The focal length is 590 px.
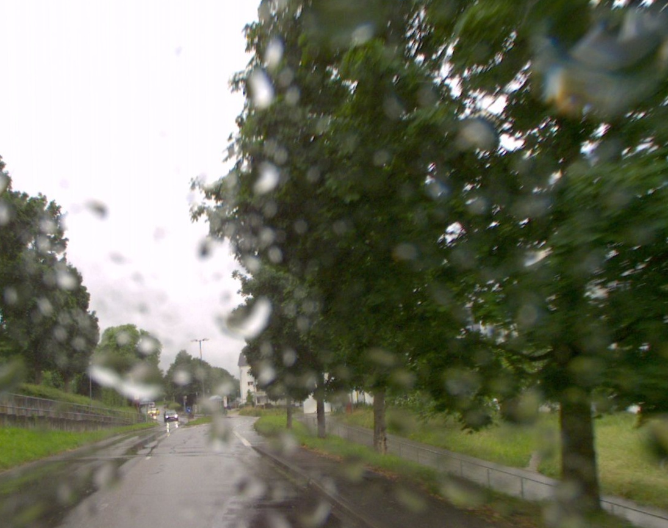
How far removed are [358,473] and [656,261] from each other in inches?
246

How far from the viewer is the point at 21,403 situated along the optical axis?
26546mm

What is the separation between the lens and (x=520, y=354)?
32.8 ft

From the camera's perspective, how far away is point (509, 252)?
8126mm

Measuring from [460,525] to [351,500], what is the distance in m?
2.05

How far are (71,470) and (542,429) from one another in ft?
111

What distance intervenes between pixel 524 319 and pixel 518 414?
6656mm

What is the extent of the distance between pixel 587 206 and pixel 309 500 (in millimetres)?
5680

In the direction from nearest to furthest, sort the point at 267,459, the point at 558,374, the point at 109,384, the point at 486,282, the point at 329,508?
the point at 486,282 → the point at 558,374 → the point at 329,508 → the point at 267,459 → the point at 109,384

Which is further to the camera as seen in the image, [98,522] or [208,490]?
[208,490]

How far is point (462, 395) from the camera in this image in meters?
12.4

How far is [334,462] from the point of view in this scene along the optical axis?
1338 cm

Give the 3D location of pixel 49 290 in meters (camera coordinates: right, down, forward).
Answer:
(-13.87, 0.94, 27.27)

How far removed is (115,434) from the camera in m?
33.2

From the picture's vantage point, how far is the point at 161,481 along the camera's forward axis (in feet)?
34.9

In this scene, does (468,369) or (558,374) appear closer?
(558,374)

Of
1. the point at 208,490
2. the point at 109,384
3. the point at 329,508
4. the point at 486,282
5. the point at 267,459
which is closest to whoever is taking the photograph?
the point at 486,282

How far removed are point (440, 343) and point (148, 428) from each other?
4054 cm

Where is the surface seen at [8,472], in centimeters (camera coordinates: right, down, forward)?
(-826, 506, 1310)

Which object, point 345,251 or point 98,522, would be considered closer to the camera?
point 98,522

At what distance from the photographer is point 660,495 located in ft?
72.6

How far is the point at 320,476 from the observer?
1074cm

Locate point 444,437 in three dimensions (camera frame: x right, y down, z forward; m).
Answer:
(6.39, 10.32, 36.99)
